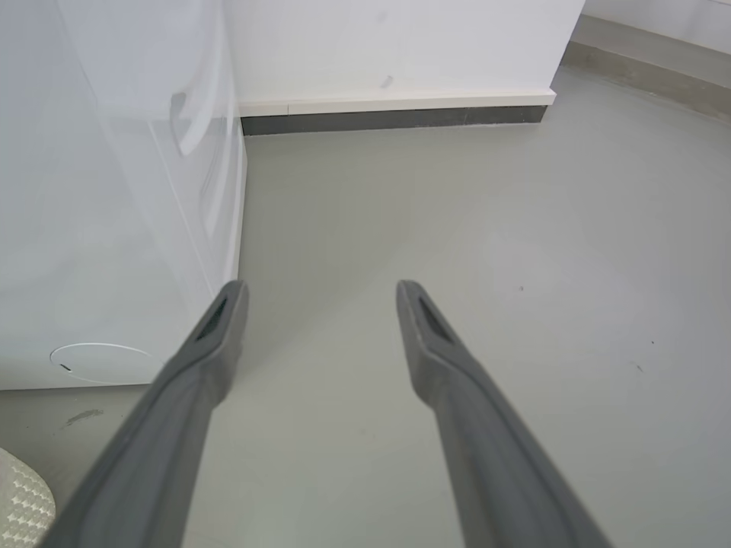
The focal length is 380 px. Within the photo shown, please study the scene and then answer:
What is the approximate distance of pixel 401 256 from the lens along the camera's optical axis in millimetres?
636

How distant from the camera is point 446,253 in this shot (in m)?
0.650

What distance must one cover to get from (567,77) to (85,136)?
124.7 centimetres

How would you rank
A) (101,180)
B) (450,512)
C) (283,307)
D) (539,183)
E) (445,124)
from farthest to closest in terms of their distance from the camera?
(445,124), (539,183), (283,307), (450,512), (101,180)

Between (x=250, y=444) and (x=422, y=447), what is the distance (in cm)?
20.1

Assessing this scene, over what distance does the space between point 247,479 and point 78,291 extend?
0.891 feet

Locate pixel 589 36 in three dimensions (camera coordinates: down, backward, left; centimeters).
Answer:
(-70.2, -116.7, -66.0)

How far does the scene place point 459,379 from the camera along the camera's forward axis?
0.083 metres

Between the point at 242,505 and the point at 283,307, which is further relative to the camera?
the point at 283,307

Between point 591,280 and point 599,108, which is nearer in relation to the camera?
point 591,280

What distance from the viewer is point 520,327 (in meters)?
0.566

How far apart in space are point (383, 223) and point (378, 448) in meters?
0.381

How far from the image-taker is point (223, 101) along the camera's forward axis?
1.779 feet

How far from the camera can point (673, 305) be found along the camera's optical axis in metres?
0.613

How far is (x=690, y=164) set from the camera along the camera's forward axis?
0.864 m

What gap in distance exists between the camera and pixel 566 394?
0.507 metres

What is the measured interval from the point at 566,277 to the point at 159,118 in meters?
0.607

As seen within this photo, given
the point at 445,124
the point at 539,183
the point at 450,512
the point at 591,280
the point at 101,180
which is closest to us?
the point at 101,180

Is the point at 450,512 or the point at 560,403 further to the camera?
the point at 560,403

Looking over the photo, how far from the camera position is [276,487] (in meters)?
0.406

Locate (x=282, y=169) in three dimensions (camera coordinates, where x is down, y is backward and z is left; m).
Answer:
(-0.220, -0.768, 0.173)

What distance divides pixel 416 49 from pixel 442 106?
13.7cm

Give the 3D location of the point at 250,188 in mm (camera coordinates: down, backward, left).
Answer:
(-172, -726, 228)
